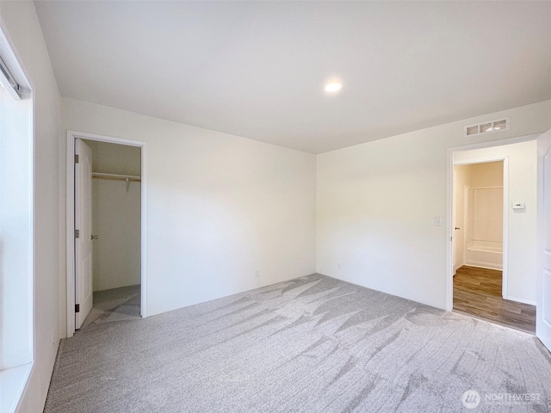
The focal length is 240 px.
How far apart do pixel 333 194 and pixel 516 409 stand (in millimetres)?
3453

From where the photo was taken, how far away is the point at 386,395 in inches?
67.1

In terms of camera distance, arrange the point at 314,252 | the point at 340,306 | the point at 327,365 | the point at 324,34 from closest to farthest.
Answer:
the point at 324,34
the point at 327,365
the point at 340,306
the point at 314,252

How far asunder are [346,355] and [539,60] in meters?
2.84

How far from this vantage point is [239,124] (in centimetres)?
323

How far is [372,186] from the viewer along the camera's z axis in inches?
157

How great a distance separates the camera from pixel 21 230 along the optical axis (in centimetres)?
127

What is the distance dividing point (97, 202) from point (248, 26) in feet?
12.3

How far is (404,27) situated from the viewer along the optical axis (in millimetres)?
1476

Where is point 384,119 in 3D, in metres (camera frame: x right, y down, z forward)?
(1.38, -1.11, 2.99)

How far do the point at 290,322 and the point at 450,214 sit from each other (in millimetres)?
2516

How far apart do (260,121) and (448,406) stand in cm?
323

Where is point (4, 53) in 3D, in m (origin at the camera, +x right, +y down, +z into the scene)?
(-1.20, -0.68, 1.04)

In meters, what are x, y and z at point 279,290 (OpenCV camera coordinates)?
(0.06, 1.38, 3.88)

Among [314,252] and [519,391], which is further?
[314,252]

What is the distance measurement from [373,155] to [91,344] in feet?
14.5

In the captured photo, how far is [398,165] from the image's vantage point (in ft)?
12.0

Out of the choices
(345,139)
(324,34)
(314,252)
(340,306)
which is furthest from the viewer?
(314,252)

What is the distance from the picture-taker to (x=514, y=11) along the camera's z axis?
1.35 metres

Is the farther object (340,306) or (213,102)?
(340,306)

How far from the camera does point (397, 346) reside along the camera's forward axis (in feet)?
7.56

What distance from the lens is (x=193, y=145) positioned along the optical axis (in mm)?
3314
